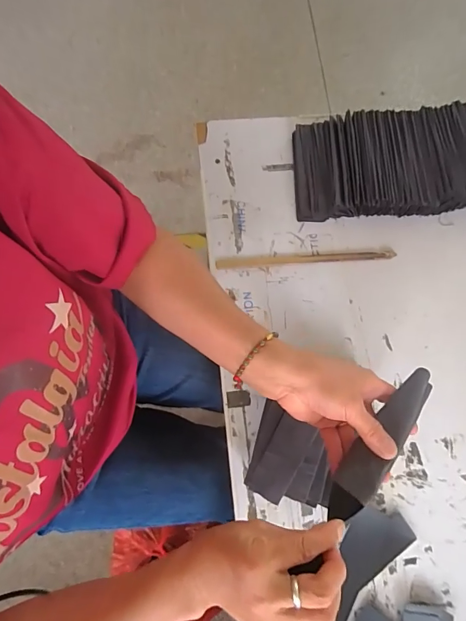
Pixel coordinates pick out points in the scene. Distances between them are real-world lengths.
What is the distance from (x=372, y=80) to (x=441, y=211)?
4.785 ft

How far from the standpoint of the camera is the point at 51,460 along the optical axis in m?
0.34

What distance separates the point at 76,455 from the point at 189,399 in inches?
9.25

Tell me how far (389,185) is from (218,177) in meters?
0.26

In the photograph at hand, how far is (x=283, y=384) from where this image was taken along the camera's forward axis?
365 millimetres

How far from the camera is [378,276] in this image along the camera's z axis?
596mm

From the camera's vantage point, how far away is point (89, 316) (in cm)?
36.6

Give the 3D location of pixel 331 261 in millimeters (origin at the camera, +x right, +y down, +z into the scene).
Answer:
(149, -73, 596)

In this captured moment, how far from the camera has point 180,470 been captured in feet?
1.86

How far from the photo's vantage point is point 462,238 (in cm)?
62.5

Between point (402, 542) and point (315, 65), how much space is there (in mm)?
1791

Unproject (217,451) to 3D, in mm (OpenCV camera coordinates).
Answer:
(-24, 210, 591)

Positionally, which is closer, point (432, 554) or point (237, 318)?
point (237, 318)

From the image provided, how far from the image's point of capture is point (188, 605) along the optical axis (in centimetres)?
33.4

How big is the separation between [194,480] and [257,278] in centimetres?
30.4

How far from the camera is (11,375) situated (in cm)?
27.6

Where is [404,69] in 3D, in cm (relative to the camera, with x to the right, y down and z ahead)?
(73.7, -103.2, 169.5)

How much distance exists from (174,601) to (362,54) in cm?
200.8

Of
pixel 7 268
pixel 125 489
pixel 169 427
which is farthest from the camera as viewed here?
pixel 169 427

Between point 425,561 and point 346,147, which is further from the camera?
point 346,147

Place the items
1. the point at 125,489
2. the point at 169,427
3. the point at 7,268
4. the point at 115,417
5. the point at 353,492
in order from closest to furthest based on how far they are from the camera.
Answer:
the point at 7,268 → the point at 353,492 → the point at 115,417 → the point at 125,489 → the point at 169,427

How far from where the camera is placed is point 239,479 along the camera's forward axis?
51.8 centimetres

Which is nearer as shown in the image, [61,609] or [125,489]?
[61,609]
